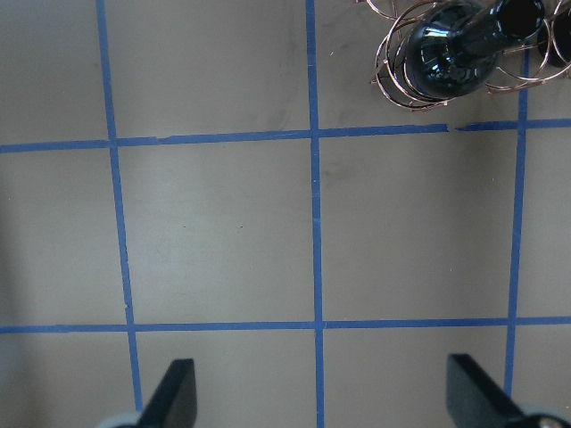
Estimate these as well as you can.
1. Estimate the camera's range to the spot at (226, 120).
Close to 48.9 cm.
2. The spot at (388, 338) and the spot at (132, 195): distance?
Approximately 36.7 cm.
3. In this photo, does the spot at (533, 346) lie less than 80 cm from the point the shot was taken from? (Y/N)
Y
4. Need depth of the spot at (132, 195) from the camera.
51.0 cm from the camera.
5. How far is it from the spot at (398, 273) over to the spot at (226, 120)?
Estimated: 27.9 cm.
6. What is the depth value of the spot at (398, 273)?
Close to 50.8 cm.
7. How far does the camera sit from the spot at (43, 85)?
Maybe 49.4 cm.
